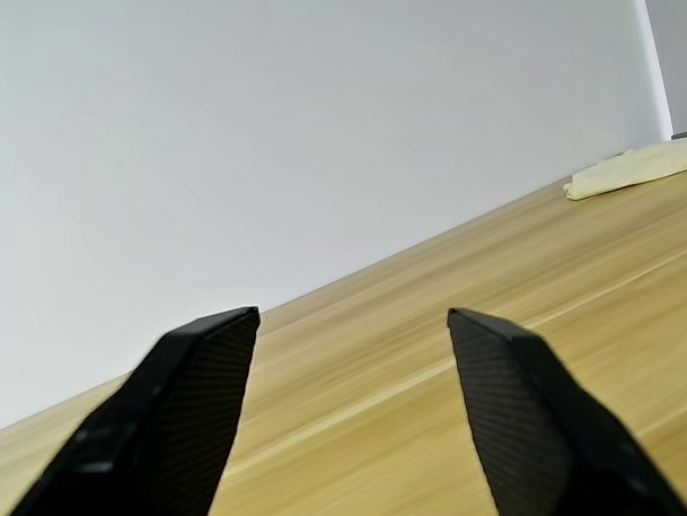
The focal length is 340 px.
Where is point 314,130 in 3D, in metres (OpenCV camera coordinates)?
(-0.045, -0.195, 0.535)

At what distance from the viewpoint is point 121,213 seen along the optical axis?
19.92 inches

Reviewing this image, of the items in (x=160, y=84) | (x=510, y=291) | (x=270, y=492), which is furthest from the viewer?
(x=160, y=84)

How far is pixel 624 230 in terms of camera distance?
0.375 m

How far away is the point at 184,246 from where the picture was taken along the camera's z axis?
52.8 cm

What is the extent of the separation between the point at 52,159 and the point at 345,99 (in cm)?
42.3

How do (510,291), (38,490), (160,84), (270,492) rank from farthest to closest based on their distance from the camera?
(160,84) → (510,291) → (270,492) → (38,490)

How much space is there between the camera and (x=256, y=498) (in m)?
0.219

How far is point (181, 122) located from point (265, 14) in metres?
0.195

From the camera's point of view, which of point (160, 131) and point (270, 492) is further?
point (160, 131)

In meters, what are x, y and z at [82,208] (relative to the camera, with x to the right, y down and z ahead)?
(-0.372, -0.070, 0.497)

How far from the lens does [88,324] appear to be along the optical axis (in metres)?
0.523

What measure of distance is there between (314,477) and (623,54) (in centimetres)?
81.1

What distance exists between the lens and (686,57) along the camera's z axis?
0.584 metres

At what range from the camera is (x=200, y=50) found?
496mm

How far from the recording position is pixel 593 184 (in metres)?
0.524

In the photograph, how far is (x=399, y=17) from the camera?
536 millimetres

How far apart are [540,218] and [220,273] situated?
49.6 cm

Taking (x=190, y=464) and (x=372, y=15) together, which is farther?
(x=372, y=15)

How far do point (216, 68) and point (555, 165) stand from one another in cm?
57.8

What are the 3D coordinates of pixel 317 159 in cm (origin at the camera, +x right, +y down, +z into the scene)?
(-4.0, -15.3, 54.3)

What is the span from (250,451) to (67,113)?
1.672ft

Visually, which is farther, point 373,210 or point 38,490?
point 373,210
